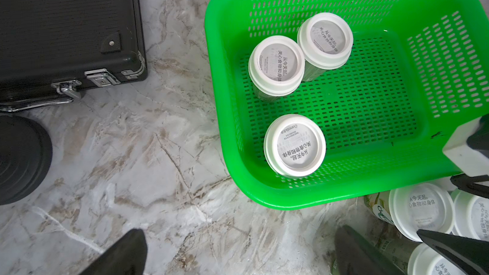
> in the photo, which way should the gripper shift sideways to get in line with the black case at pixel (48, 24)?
Left.
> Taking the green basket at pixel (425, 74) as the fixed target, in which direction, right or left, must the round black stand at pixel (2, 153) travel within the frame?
Right.
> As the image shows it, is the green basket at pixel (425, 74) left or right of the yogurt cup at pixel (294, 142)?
Right.
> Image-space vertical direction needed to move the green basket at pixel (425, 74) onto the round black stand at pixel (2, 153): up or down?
Down.
